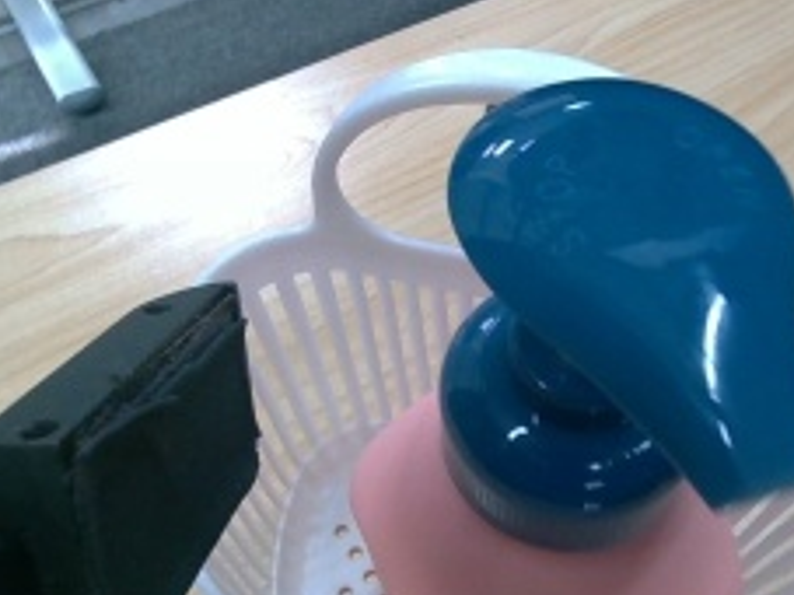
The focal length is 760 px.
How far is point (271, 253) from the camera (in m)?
0.167
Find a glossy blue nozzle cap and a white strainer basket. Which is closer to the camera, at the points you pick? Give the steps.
Glossy blue nozzle cap: pixel (620, 197), depth ≈ 6.6 cm
White strainer basket: pixel (358, 292), depth ≈ 17.8 cm
Compare the depths: 6.6 < 17.8
Closer to the camera: glossy blue nozzle cap
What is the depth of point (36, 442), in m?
0.062
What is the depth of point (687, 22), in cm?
37.0
